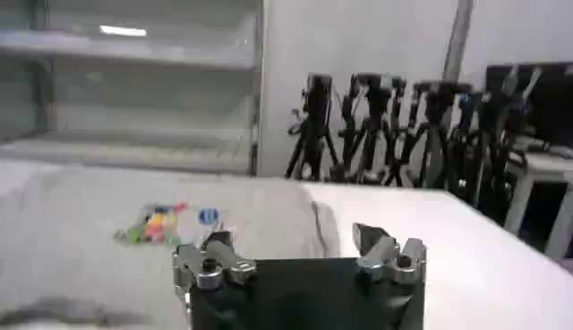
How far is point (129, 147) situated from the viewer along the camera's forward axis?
104.5cm

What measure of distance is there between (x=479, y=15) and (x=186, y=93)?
161.3 cm

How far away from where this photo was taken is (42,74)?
1270mm

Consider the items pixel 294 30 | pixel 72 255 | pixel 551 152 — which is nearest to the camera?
pixel 72 255

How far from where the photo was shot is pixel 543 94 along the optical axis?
1.345 metres

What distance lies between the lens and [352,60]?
1.600 m

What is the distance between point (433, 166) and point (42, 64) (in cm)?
174.5

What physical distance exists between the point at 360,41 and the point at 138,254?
1.533 metres

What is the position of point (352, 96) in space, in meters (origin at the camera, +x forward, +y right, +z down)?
(1.203, 0.252, -0.301)

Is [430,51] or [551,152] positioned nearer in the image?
[551,152]

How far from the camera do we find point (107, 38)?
50.09 inches

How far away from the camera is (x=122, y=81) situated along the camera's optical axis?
1320 mm

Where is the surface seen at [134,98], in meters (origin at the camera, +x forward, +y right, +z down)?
(1.348, -0.711, -0.331)

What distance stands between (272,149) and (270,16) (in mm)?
673

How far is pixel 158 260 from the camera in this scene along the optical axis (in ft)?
1.339

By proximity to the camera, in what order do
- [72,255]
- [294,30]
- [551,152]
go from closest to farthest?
[72,255], [551,152], [294,30]

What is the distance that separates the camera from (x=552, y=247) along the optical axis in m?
1.068

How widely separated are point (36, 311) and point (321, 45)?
1.546 m

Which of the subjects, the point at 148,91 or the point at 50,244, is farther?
the point at 148,91

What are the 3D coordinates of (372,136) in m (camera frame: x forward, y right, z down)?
(1.267, 0.354, -0.145)

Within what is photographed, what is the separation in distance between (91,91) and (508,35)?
2.191m

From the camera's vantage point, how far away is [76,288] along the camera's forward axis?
0.350 m

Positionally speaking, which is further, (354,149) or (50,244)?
(354,149)
